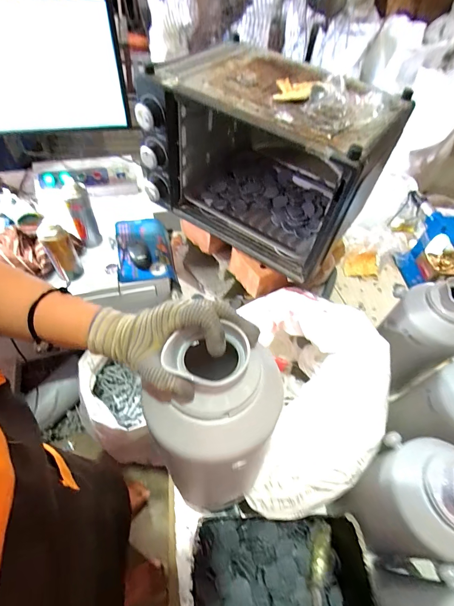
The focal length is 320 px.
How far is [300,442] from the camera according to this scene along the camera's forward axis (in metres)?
0.549

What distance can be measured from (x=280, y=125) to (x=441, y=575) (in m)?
0.701

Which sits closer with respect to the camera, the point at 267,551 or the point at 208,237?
the point at 267,551

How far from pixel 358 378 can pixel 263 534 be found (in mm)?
342

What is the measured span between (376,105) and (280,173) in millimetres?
332

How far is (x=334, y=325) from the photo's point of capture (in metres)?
0.643

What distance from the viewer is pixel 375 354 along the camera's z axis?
61.8 centimetres

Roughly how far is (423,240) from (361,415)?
2.817 ft

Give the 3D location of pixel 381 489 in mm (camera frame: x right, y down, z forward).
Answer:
(242, 291, 498)

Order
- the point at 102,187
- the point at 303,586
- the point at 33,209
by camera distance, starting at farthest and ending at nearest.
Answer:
the point at 102,187, the point at 33,209, the point at 303,586

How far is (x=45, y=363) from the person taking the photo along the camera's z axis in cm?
163.3

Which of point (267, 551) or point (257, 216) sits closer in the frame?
point (267, 551)

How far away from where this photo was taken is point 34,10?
68.3 centimetres

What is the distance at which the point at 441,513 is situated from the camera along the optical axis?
0.437 meters

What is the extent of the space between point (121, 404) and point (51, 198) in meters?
0.757

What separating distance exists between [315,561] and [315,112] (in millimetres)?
810

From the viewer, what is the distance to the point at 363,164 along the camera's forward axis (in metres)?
0.478

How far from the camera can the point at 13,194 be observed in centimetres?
103.0

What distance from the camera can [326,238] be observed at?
23.33 inches

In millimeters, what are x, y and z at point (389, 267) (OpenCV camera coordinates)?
(587, -127, 1148)

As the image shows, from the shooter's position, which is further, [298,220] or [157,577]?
[157,577]

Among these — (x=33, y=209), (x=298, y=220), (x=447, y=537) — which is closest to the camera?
(x=447, y=537)

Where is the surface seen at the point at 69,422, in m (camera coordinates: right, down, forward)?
(-0.708, 0.538, 1.426)
